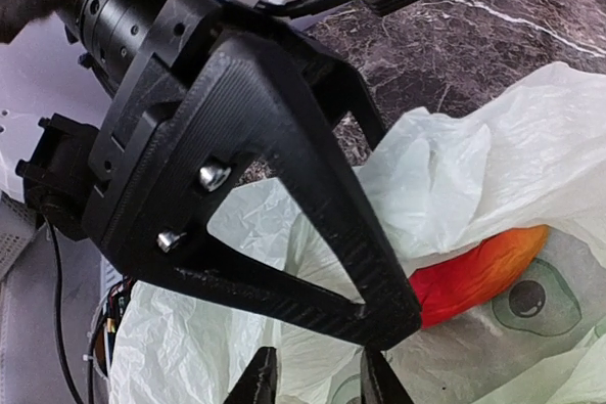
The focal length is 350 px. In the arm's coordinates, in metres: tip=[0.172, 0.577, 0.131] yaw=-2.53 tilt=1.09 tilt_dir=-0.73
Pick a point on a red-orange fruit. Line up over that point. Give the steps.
Red-orange fruit: pixel (480, 271)
Where the gripper would land: (399, 373)
Error right in the image ≈ 0.053 m
Error up in the image ≈ 0.043 m
Image right, in the arm's axes = (cos(yaw), sin(yaw)) = (cos(-2.53), sin(-2.53)) = (-0.819, -0.574)
Image up, in the arm's axes = (-sin(yaw), cos(yaw)) = (0.574, -0.819)
Move = error right * image right + error up * image up = 0.053 * (-0.819, -0.574) + 0.043 * (0.574, -0.819) = (-0.019, -0.066) m
New position = tip + move = (0.172, 0.577) + (-0.019, -0.066) = (0.153, 0.511) m
Length of the move = sqrt((-0.019)^2 + (-0.066)^2) = 0.069 m
Lined up before the move (within 0.02 m)? 0.069 >= 0.02, so no
